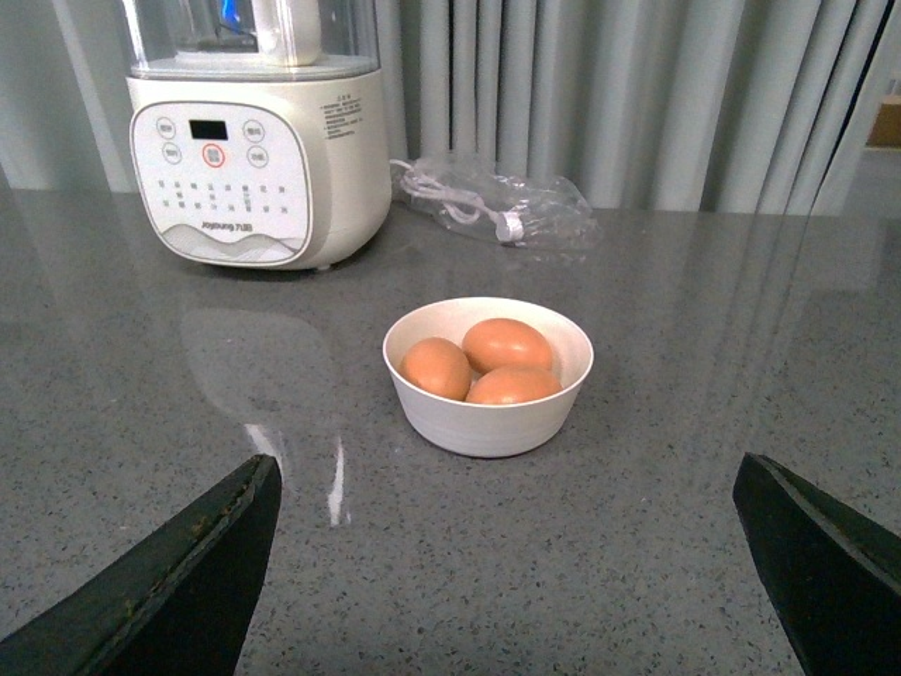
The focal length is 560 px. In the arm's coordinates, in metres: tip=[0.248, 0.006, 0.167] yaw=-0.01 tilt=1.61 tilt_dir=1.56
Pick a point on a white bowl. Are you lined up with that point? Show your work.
White bowl: pixel (480, 430)
Spot straight below the gripper: below the picture
Gap right in the picture ~ 0.004 m
Gap up in the picture ~ 0.157 m
Picture right, in the arm's axes = (cos(yaw), sin(yaw)) = (cos(-0.01), sin(-0.01)) = (1.000, -0.010)
Picture up, in the arm's axes = (-sin(yaw), cos(yaw)) = (0.010, 1.000)
Move = gap right * picture right + gap up * picture up = 0.004 * (1.000, -0.010) + 0.157 * (0.010, 1.000) = (0.006, 0.157) m
New position = tip + move = (0.248, 0.006) + (0.006, 0.157) = (0.254, 0.163) m
Length of the move = sqrt(0.006**2 + 0.157**2) = 0.157 m
Lined up (within 0.02 m)? 0.157 >= 0.02, so no
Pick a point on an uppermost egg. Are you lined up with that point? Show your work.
Uppermost egg: pixel (499, 341)
Spot straight below the gripper: below the picture
Gap right in the picture ~ 0.018 m
Gap up in the picture ~ 0.228 m
Picture right, in the arm's axes = (cos(yaw), sin(yaw)) = (cos(-0.01), sin(-0.01)) = (1.000, -0.010)
Picture up, in the arm's axes = (-sin(yaw), cos(yaw)) = (0.010, 1.000)
Move = gap right * picture right + gap up * picture up = 0.018 * (1.000, -0.010) + 0.228 * (0.010, 1.000) = (0.020, 0.228) m
New position = tip + move = (0.248, 0.006) + (0.020, 0.228) = (0.268, 0.234) m
Length of the move = sqrt(0.020**2 + 0.228**2) = 0.229 m
Lined up (within 0.02 m)? 0.229 >= 0.02, so no
